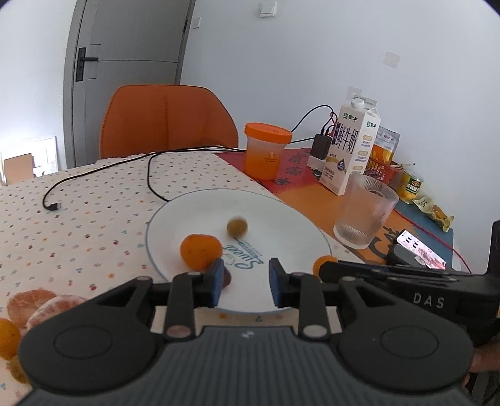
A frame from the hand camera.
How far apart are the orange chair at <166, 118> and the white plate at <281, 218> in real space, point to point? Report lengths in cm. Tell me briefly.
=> Approximately 59.5 centimeters.
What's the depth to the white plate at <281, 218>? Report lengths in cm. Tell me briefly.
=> Roughly 32.4 centimeters from the viewpoint.
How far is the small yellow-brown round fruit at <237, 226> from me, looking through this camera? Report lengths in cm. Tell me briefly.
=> 29.4 centimeters or so.
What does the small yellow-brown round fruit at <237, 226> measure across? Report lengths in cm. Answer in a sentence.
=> It measures about 2.9 centimeters.
